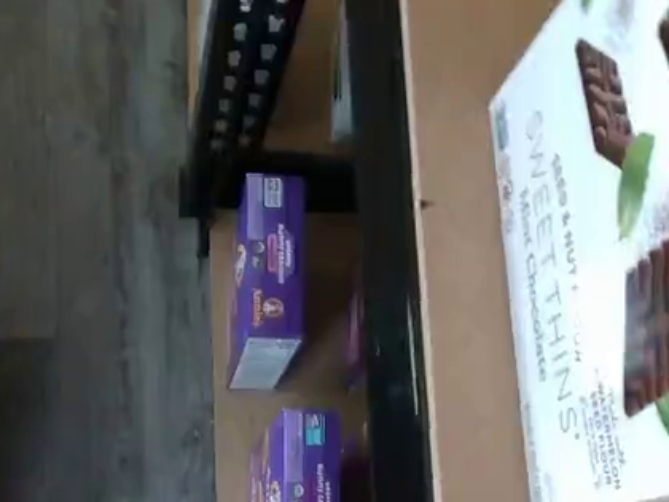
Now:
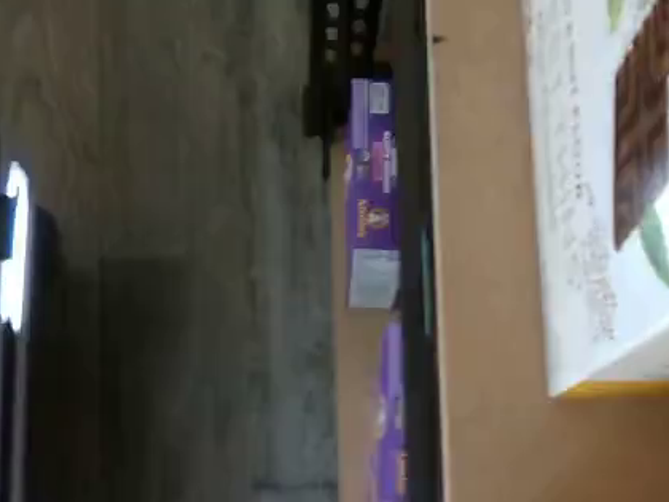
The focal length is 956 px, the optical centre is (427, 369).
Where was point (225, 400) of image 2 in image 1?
[95, 484]
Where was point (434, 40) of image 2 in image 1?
[422, 204]
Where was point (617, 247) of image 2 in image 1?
[627, 414]
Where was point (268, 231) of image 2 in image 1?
[142, 311]
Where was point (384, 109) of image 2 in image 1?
[278, 202]
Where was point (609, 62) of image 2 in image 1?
[619, 262]
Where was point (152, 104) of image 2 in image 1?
[19, 180]
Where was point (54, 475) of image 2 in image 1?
out of view
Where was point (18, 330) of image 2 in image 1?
out of view
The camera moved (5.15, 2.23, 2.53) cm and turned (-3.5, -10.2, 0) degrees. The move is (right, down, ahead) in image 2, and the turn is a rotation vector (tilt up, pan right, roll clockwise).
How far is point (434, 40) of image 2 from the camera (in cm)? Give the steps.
In image 1: (422, 204)
Lens distortion: small
Without the rotation = (422, 204) rotated by (3.5, 10.2, 0) degrees = (595, 140)
Disparity in x = 595 - 434 = 161 px
Pixels from centre = 595 - 427 = 168 px
Depth = (focal length · move right - pixels from centre · move ahead) / disparity = (956 · 5.15 - 168 · 2.53) / 161 = (4923.4 - 425.04) / 161 = 4498.36 / 161 = 27.9 cm
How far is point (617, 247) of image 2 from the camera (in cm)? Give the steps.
In image 1: (627, 414)
Lens distortion: small
Without the rotation = (627, 414) rotated by (3.5, 10.2, 0) degrees = (813, 356)
Disparity in x = 813 - 617 = 196 px
Pixels from centre = 813 - 427 = 386 px
Depth = (focal length · move right - pixels from centre · move ahead) / disparity = (956 · 5.15 - 386 · 2.53) / 196 = (4923.4 - 976.58) / 196 = 3946.82 / 196 = 20.1 cm
